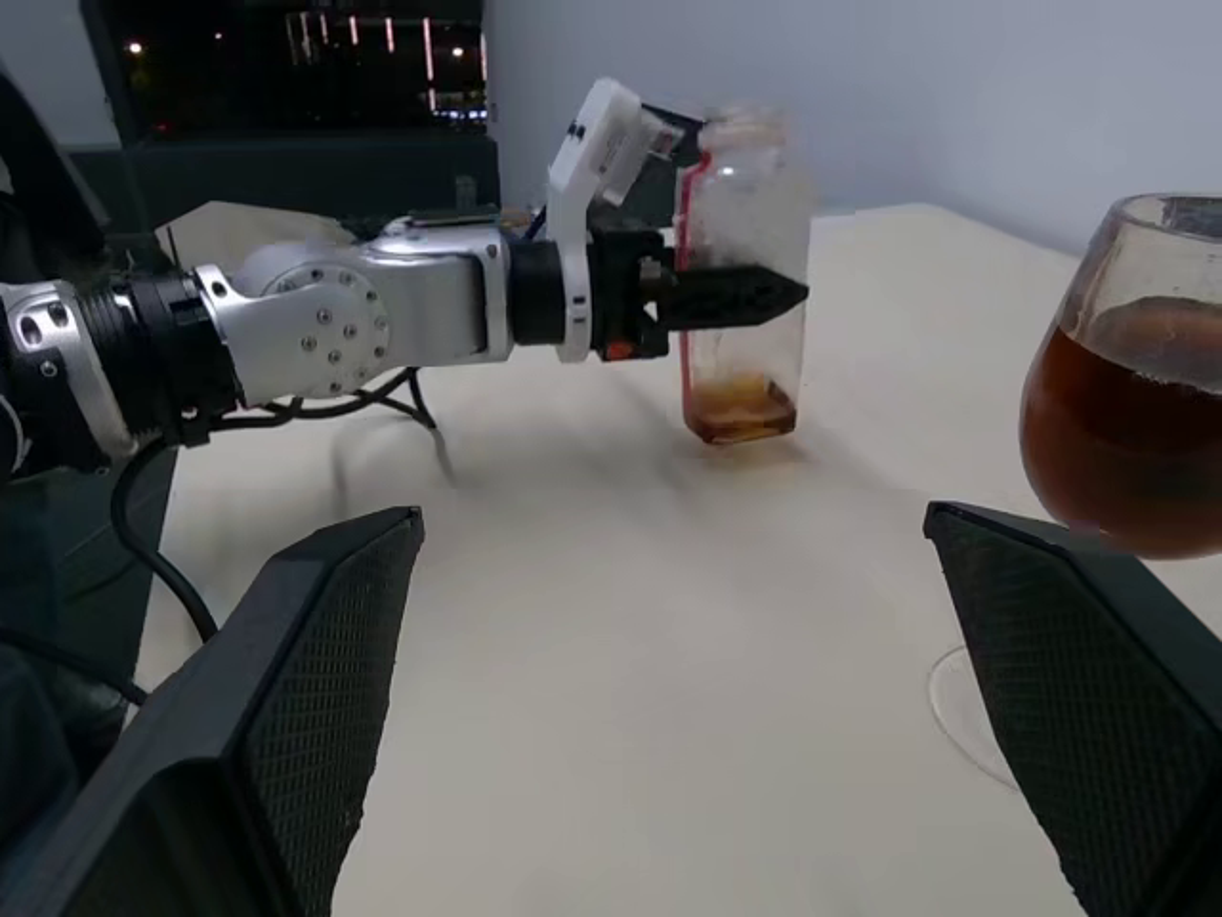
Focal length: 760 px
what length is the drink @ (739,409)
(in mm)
57 mm
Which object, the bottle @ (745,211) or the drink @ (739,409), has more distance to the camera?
The drink
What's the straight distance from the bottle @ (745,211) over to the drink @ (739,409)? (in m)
0.106 m
